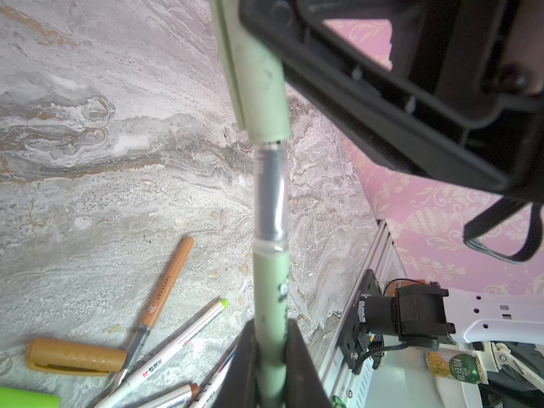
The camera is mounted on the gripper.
can see the pale green pen cap:
True
nearest pick (the surface at [166, 298], the surface at [348, 323]):
The surface at [166, 298]
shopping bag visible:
False
